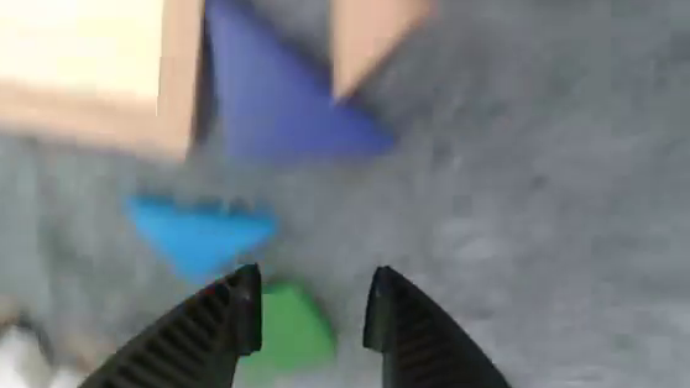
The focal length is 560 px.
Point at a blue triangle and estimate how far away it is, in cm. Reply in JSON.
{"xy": [282, 115], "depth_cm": 15.7}
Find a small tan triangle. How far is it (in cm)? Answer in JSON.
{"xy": [377, 0], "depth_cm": 13.6}
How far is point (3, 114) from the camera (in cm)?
16.1
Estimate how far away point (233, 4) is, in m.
0.150
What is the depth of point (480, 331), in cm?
19.6
